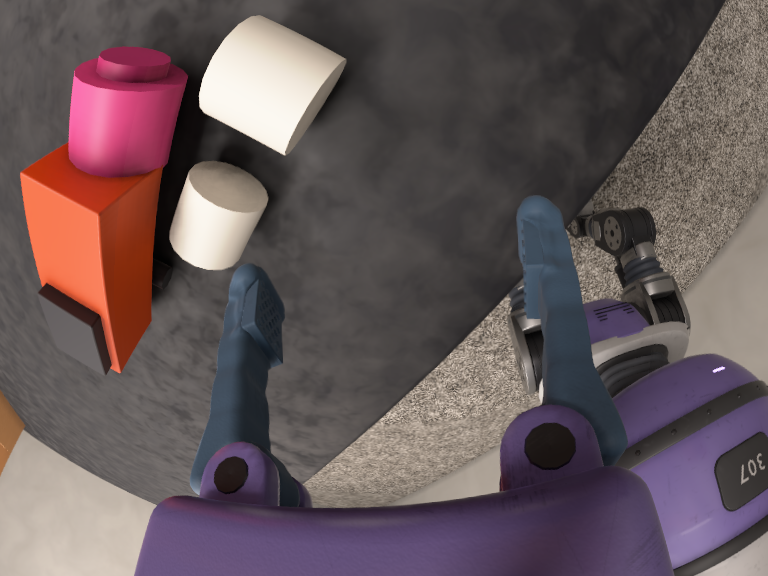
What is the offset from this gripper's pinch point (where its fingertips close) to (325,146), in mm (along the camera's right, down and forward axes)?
(-49, -100, 118)

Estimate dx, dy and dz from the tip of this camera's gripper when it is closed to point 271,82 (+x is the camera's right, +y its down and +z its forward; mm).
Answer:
(-64, -101, 24)

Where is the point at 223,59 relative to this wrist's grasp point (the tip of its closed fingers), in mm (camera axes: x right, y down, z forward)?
(-92, -116, 13)

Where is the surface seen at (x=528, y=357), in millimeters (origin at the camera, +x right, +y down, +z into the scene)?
(304, 146, 670)

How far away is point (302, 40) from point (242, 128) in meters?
0.066

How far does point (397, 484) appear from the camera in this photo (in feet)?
8.435

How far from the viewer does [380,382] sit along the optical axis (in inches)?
16.92

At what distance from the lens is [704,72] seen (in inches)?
27.10

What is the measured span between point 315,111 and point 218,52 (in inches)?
3.31

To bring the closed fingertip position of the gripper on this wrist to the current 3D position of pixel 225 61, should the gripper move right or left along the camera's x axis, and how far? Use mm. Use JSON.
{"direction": "left", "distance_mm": 91}

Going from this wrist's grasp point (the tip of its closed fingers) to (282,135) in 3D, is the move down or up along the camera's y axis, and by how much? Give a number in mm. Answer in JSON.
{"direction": "up", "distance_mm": 77}

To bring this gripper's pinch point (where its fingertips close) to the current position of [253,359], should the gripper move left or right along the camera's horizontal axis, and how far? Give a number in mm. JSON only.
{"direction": "left", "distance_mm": 45}

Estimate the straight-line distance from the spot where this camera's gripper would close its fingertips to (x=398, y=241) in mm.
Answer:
173

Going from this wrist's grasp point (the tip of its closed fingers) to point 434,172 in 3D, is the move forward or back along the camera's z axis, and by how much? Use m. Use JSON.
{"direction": "forward", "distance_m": 0.131}

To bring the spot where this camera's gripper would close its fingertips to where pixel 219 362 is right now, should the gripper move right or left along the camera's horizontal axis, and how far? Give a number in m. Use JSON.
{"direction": "left", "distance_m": 0.054}

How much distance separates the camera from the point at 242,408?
0.082m

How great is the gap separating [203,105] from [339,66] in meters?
0.088

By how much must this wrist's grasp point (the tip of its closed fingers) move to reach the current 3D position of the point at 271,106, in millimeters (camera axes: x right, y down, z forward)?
(-66, -90, 32)

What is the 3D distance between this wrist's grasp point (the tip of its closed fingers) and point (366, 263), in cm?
18.7

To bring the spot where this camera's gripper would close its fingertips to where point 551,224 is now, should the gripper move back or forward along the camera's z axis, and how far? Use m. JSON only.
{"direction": "back", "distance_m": 0.031}
